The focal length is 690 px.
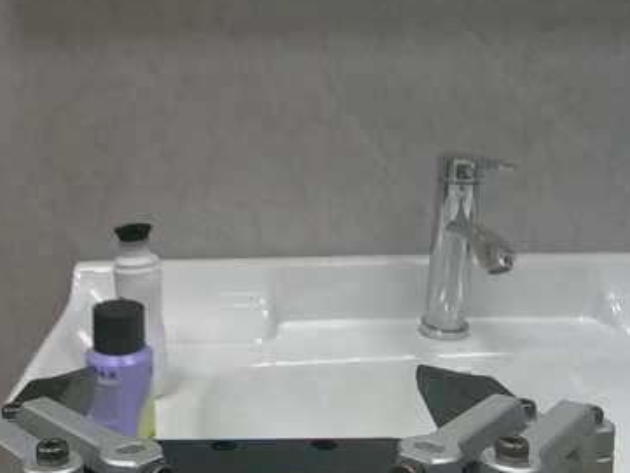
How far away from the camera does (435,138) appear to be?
748mm

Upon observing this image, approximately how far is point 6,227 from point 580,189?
62.7 centimetres

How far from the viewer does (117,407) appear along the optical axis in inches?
16.09

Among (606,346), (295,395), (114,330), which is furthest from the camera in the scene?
(606,346)

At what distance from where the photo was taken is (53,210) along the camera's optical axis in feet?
2.287

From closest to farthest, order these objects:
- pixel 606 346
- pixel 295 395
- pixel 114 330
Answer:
pixel 114 330 → pixel 295 395 → pixel 606 346

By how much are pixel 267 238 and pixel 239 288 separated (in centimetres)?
6.6

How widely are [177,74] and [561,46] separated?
1.313ft

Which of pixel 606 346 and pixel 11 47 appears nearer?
pixel 11 47

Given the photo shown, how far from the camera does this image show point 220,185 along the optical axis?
0.723m

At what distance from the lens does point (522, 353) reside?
2.336 ft

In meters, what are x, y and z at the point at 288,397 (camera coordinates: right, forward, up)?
(-0.026, 0.636, -0.148)

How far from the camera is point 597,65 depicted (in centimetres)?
75.8

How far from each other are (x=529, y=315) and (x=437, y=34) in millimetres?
326

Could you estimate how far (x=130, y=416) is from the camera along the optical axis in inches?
16.25

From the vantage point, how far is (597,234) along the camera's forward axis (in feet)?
2.666

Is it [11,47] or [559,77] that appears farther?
[559,77]

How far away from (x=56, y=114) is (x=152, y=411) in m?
0.374

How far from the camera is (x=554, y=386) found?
2.282ft

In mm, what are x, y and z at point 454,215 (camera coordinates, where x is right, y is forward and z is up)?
(131, 681, 20)

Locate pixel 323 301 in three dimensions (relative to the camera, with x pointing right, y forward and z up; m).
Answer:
(0.007, 0.742, -0.069)

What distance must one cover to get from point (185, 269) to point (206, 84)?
0.195m

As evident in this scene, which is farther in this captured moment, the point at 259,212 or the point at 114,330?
the point at 259,212
